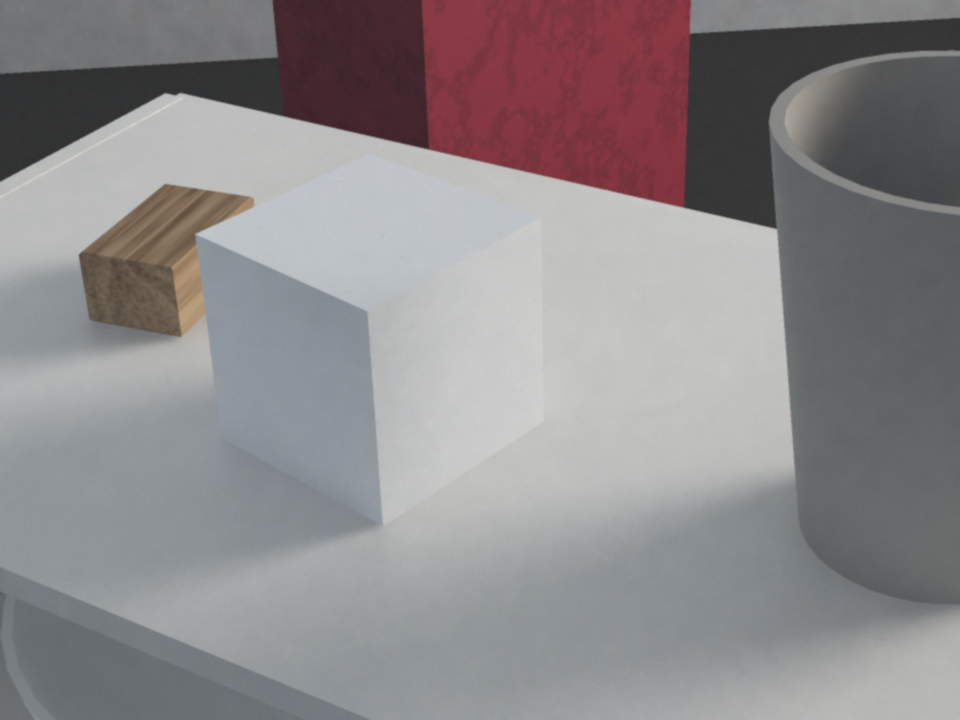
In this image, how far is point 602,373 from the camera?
0.442 meters

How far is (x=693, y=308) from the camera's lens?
469 millimetres

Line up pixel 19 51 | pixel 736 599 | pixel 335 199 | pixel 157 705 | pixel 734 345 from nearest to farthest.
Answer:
1. pixel 736 599
2. pixel 335 199
3. pixel 734 345
4. pixel 157 705
5. pixel 19 51

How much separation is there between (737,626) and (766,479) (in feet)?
0.175

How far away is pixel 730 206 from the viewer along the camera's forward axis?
2884mm

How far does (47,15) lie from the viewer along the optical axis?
11.265ft

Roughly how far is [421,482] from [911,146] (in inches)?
5.15

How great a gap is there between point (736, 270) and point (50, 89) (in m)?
3.101

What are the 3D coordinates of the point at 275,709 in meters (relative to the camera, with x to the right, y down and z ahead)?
(-0.062, 0.106, 0.529)

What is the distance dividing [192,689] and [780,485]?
0.222m

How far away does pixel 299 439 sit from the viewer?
0.398 m

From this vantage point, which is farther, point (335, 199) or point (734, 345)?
point (734, 345)

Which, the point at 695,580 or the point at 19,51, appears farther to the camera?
the point at 19,51

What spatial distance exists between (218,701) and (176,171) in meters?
0.167

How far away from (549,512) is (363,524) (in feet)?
0.138

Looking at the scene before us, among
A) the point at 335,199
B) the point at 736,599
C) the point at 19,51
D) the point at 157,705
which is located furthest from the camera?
the point at 19,51

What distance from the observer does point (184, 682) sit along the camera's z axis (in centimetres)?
53.9

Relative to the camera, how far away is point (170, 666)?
0.542 meters

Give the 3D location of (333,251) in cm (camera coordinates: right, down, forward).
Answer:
(-3.2, -2.4, 38.4)

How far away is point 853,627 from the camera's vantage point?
35.5cm

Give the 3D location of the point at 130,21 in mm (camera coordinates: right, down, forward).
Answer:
(-694, -672, 3454)

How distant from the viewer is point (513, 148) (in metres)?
1.765

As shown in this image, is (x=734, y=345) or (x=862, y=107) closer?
(x=862, y=107)
